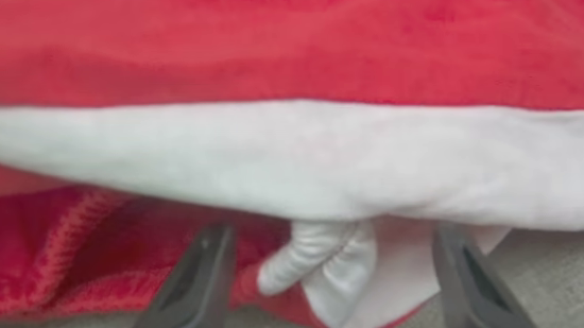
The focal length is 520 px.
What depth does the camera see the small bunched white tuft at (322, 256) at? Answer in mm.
The camera is 101 mm from the small bunched white tuft at (322, 256).
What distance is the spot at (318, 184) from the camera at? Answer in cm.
Approximately 9.5 cm.
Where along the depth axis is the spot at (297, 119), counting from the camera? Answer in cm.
9.9 cm, roughly.
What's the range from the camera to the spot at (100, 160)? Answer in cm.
Around 9.4 cm.
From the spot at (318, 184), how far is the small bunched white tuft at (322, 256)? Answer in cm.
About 1.6 cm, straight-line.
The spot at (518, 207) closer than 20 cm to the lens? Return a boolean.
true
